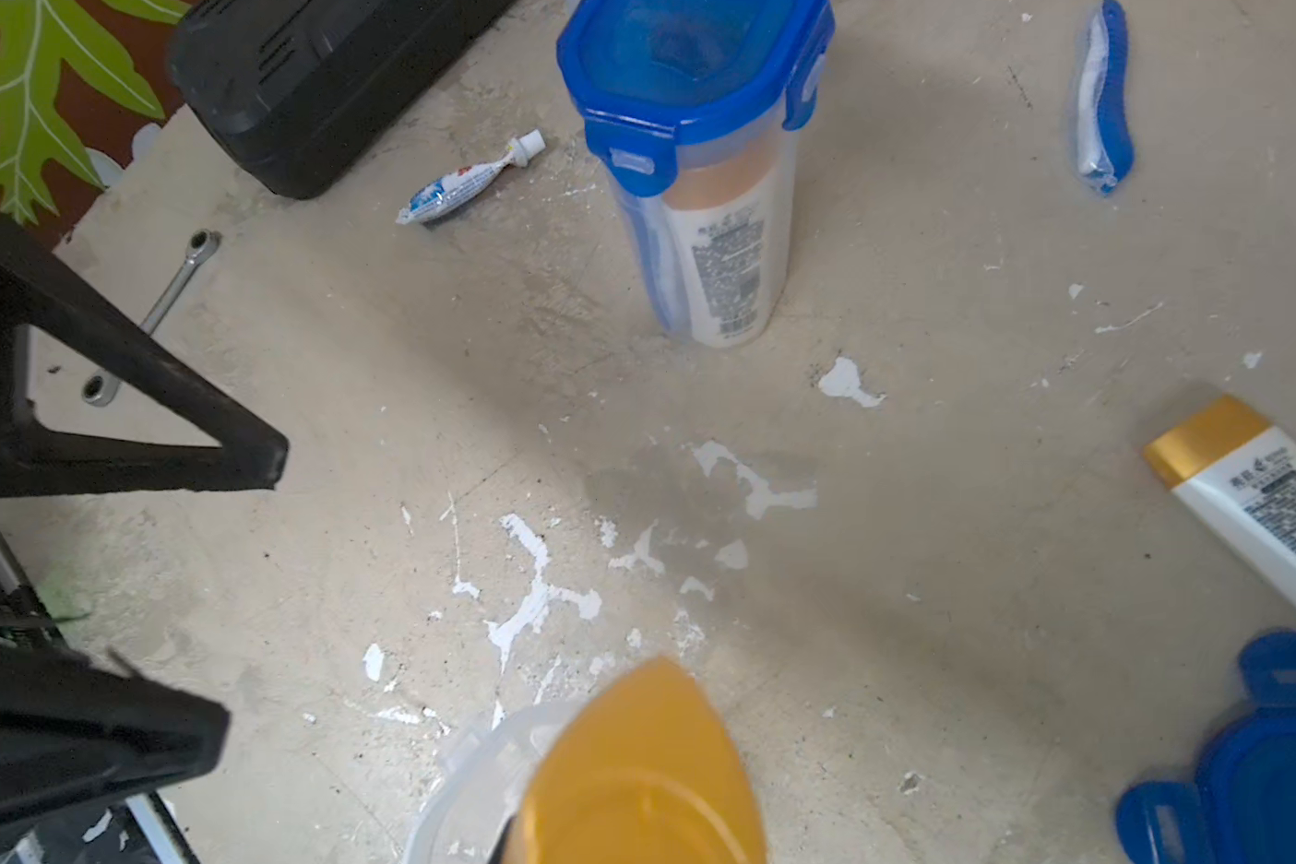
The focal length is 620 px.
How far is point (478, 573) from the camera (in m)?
0.325
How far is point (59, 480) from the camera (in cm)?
16.1
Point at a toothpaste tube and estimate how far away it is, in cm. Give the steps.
Pixel: (455, 187)
Opposite edges: (396, 222), (545, 142)
Size in the image = √((545 - 396)² + (222 - 142)²) = 169 px
True size ≈ 10.5 cm
Distance = focal length · true size / size in the image = 620 · 10.5 / 169 = 38.5 cm
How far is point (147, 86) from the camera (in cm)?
53.7
